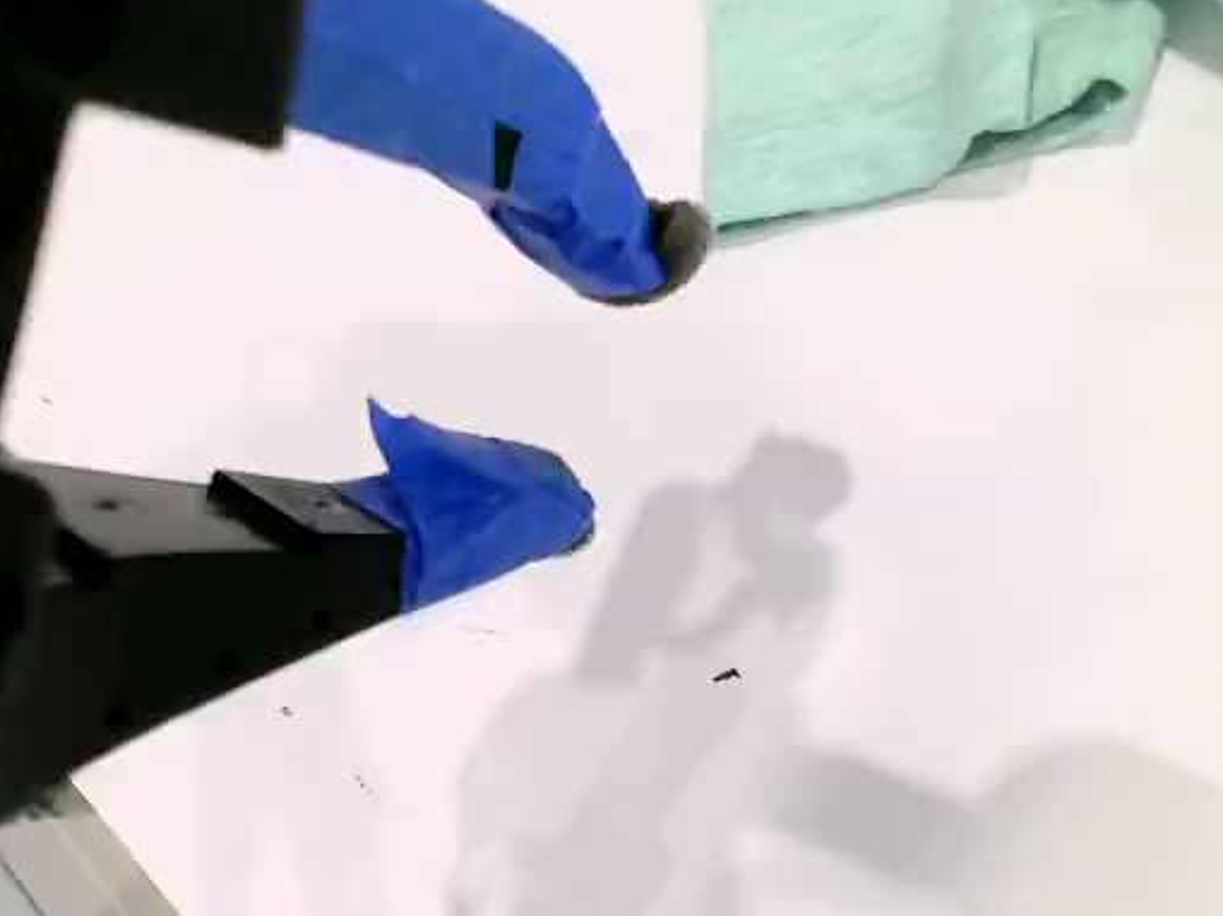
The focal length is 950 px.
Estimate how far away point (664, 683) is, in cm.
13.6
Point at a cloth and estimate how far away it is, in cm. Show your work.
Position in the image: (858, 90)
Edges: (712, 100), (1123, 100)
Span in the image = 1123 - 712 = 411 px
Physical span: about 5.1 cm
Distance = focal length * physical span / span in the image = 950 * 5.1 / 411 = 11.8 cm
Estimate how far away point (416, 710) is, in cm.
16.7
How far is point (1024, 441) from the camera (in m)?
0.108
